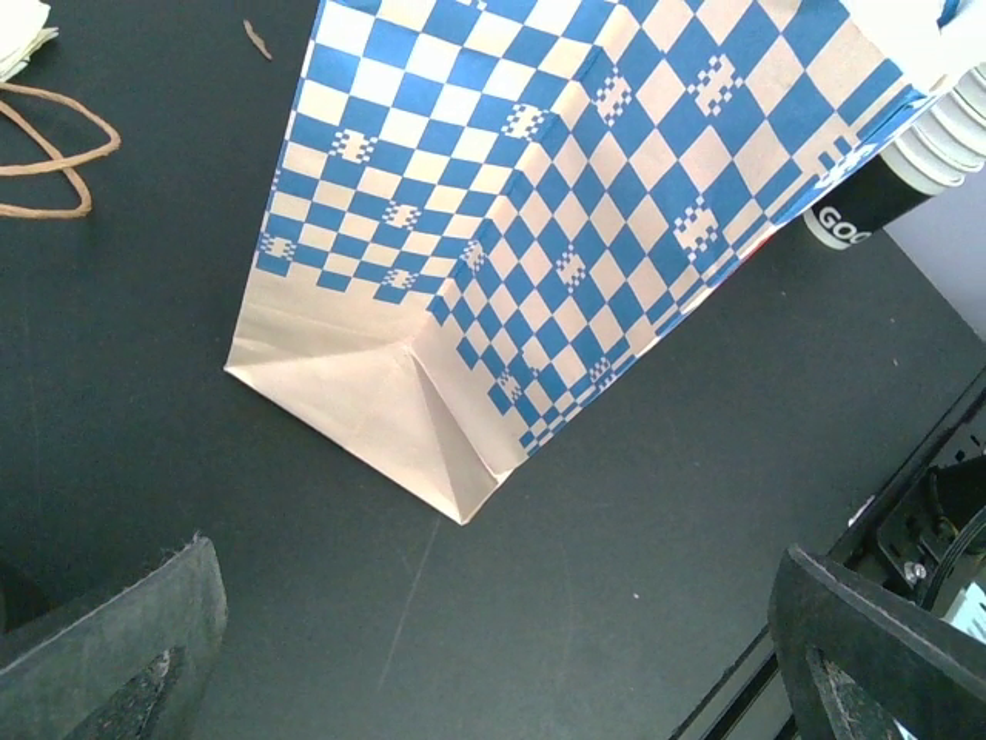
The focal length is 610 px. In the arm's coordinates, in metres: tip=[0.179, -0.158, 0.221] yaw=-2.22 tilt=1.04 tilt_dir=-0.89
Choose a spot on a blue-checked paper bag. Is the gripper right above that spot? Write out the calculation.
Blue-checked paper bag: at (518, 184)
Where the gripper would land: (318, 677)
Error right in the image ≈ 0.021 m
Error up in the image ≈ 0.138 m
Image right, in the arm's axes = (cos(yaw), sin(yaw)) = (cos(-2.22), sin(-2.22)) = (-0.605, -0.797)
Image up, in the arm's axes = (-sin(yaw), cos(yaw)) = (0.797, -0.605)
Move = error right · image right + error up · image up = 0.021 · (-0.605, -0.797) + 0.138 · (0.797, -0.605) = (0.097, -0.100) m
Goal = tip + move = (0.179, -0.158) + (0.097, -0.100) = (0.276, -0.258) m
Distance to move = √(0.097² + (-0.100)²) = 0.139 m
Lined up (within 0.02 m)? 0.139 ≥ 0.02, so no
